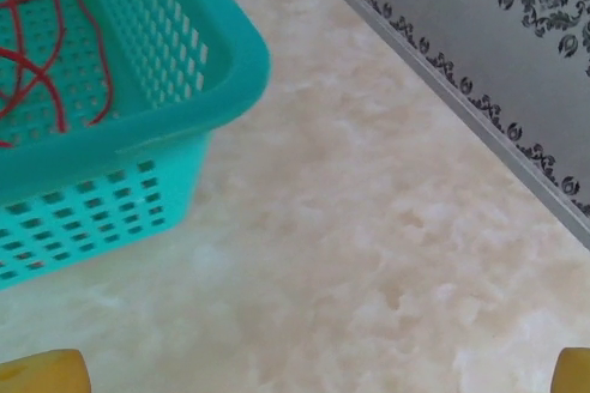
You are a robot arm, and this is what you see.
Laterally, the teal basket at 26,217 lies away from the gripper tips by 0.099 m to the left.
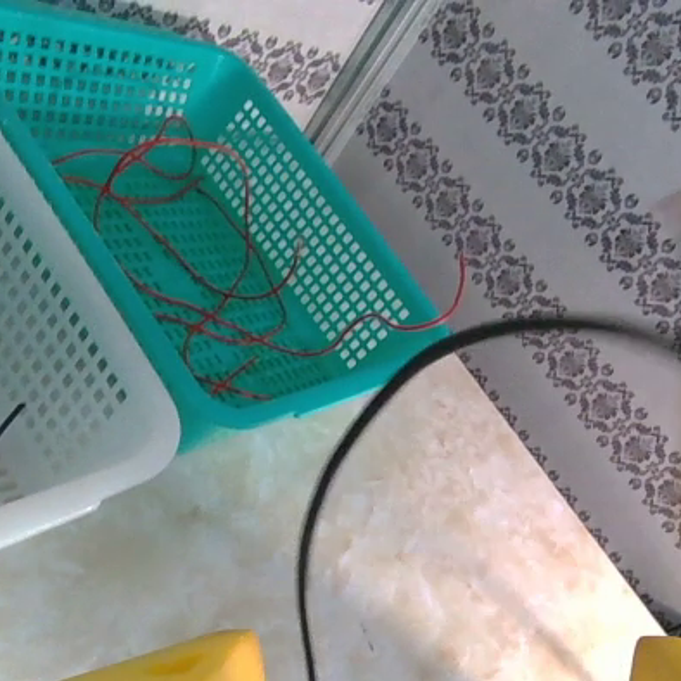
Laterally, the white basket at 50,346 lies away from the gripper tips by 0.222 m to the left.
